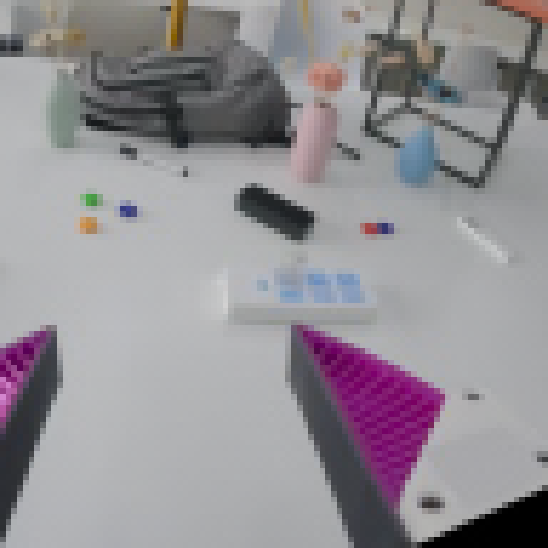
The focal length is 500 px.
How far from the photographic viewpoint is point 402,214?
966 millimetres

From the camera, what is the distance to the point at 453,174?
3.802 ft

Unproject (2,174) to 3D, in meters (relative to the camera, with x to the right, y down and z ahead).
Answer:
(-0.468, -0.158, 0.766)

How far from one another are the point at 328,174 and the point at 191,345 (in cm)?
56.5

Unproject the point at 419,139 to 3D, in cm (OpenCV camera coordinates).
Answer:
(32.3, -27.2, 102.7)

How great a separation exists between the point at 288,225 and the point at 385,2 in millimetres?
2754

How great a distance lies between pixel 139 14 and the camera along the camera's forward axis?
103.43 inches

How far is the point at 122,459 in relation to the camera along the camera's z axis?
458 mm

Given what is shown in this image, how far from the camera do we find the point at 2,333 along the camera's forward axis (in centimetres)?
52.4

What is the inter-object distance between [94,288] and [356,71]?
1718 mm

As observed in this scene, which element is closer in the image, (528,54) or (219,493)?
(219,493)

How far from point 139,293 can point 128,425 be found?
206 mm

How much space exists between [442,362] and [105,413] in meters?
0.44

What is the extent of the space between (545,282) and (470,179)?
372 millimetres

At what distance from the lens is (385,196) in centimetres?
100.6

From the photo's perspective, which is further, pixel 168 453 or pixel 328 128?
pixel 328 128

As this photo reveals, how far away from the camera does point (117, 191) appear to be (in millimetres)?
812

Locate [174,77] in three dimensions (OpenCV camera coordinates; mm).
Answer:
(-200, -401, 952)

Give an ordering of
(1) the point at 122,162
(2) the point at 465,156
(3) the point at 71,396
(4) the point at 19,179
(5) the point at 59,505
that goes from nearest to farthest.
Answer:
(5) the point at 59,505 → (3) the point at 71,396 → (4) the point at 19,179 → (1) the point at 122,162 → (2) the point at 465,156

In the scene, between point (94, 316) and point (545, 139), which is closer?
point (94, 316)

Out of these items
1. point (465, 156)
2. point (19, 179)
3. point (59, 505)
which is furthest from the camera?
point (465, 156)

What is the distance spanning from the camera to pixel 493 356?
2.260 feet

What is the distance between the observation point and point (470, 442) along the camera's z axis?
100 millimetres
